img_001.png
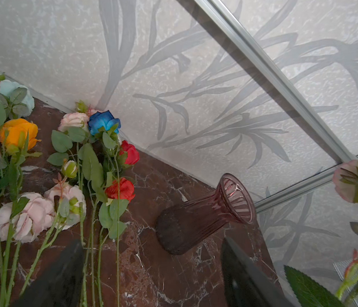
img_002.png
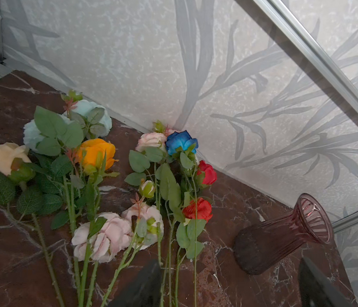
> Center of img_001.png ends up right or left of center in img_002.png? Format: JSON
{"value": "right"}
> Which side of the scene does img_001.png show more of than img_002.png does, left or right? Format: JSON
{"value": "right"}
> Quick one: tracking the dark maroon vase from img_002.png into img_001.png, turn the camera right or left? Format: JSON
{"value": "left"}
